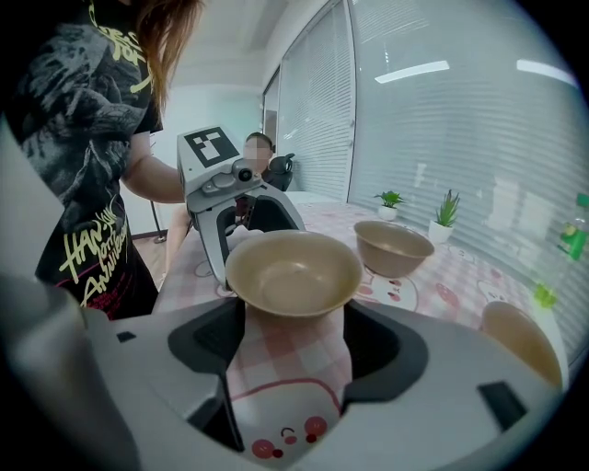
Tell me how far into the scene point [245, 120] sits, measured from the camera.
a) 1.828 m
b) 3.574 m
a) 1.828 m
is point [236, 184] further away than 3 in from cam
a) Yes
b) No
a) Yes
